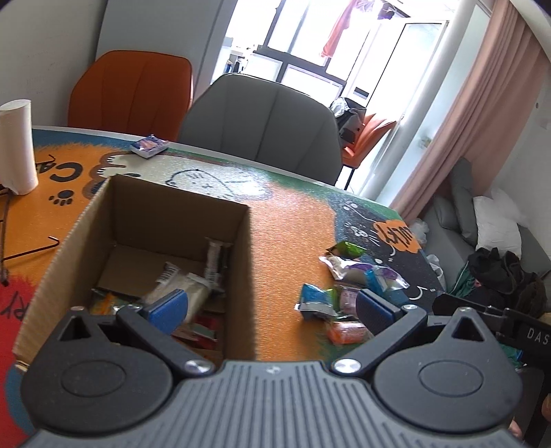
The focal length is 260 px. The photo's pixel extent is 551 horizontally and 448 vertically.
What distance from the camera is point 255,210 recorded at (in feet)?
1.425

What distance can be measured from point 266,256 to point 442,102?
1949mm

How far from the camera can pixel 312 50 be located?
2.529 metres

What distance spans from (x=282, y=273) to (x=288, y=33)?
3140 millimetres

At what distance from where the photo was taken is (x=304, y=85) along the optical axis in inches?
112.07

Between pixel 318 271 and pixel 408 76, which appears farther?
pixel 408 76

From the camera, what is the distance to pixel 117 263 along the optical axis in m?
0.251

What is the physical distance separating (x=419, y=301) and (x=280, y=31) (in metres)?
3.159

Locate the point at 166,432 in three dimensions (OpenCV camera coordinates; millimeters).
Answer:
(-21, 40, 36)

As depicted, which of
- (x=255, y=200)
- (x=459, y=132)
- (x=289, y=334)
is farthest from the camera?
(x=459, y=132)

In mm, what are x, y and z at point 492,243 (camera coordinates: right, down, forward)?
(1634, 94, 1379)

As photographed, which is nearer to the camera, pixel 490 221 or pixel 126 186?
pixel 126 186

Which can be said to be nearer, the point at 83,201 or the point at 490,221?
the point at 83,201

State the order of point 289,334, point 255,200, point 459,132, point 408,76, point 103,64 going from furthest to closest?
point 408,76
point 459,132
point 103,64
point 255,200
point 289,334

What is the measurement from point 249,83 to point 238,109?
0.087 metres

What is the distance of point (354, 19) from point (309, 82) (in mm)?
1075

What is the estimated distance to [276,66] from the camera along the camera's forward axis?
8.718 feet

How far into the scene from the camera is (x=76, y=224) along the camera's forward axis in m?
0.161

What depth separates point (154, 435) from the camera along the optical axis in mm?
34

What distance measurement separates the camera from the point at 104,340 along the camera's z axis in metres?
0.062

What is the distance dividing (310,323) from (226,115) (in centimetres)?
59.0

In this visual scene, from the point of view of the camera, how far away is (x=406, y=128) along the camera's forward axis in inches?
64.15

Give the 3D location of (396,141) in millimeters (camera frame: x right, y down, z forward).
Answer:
(953, -685, 1722)
